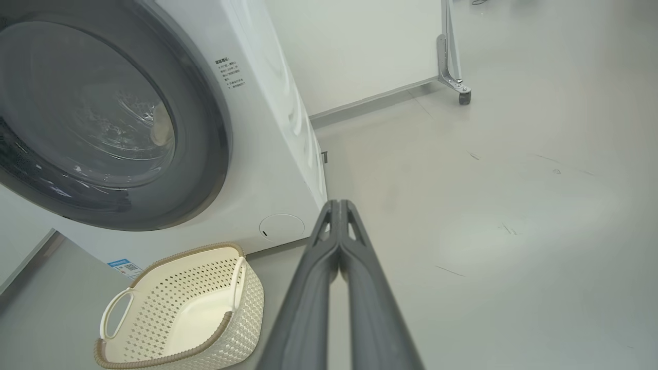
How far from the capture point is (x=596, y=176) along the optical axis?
0.55m

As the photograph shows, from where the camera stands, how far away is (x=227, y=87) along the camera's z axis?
15.50 inches

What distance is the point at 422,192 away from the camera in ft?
2.26

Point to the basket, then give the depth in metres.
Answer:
[241, 303], 0.458 metres

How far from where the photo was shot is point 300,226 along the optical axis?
618 mm

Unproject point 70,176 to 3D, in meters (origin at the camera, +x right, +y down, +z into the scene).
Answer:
(-0.514, -0.056, 0.479)

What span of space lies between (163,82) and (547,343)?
0.72m

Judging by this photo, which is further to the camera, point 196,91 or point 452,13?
point 452,13

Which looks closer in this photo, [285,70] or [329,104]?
[285,70]

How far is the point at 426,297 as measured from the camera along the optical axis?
489 mm

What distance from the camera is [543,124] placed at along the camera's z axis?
2.410ft

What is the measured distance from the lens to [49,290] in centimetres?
85.9

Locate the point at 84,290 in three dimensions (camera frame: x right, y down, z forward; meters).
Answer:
(-0.811, 0.285, 0.797)

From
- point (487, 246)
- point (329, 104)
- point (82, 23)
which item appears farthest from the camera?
point (329, 104)

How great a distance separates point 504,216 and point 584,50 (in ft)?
3.28

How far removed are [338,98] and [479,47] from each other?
0.90m

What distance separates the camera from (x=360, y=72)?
99.4cm

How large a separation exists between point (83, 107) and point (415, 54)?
102.9cm
